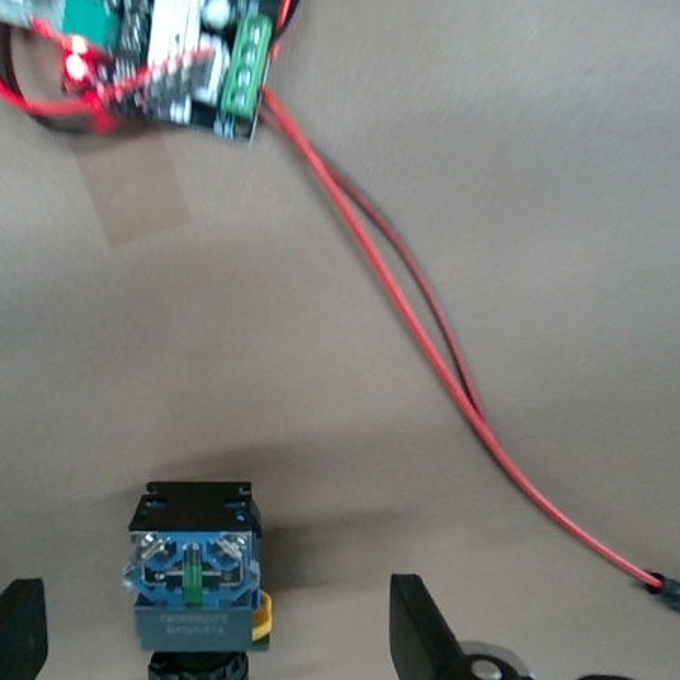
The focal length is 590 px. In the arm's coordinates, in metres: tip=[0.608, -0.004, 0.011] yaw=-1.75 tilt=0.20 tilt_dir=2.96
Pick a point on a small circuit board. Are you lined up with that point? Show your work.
Small circuit board: pixel (168, 61)
Where the gripper would land: (221, 589)
Gap right in the picture ≈ -0.008 m
Gap up in the picture ≈ 0.137 m
Picture right, in the arm's axes = (cos(yaw), sin(yaw)) = (cos(-1.75), sin(-1.75)) = (-0.178, -0.984)
Picture up, in the arm's axes = (-sin(yaw), cos(yaw)) = (0.984, -0.178)
Move = gap right · picture right + gap up · picture up = -0.008 · (-0.178, -0.984) + 0.137 · (0.984, -0.178) = (0.136, -0.017) m
Goal = tip + move = (0.608, -0.004) + (0.136, -0.017) = (0.744, -0.021) m
Length of the move = √(0.136² + (-0.017)²) = 0.137 m
Lined up (within 0.02 m)? 0.137 ≥ 0.02, so no
